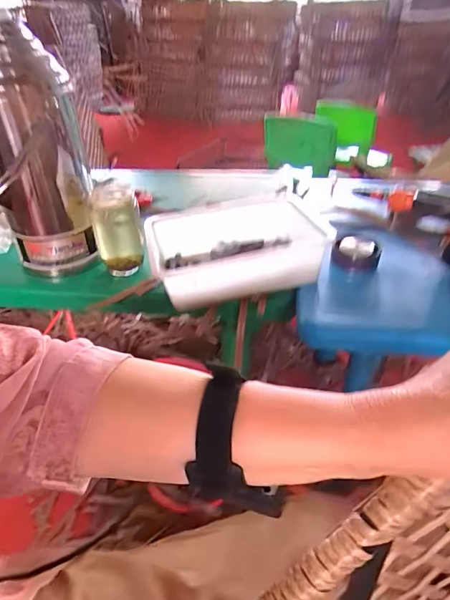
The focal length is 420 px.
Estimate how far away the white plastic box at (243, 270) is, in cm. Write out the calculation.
Endpoints: (149, 266), (335, 230)
True size ≈ 31.7 cm
Size in pixels = √((335 - 149)² + (266 - 230)²) = 189 px
Distance = focal length × true size / size in pixels = 420 × 31.7 / 189 = 70.4 cm
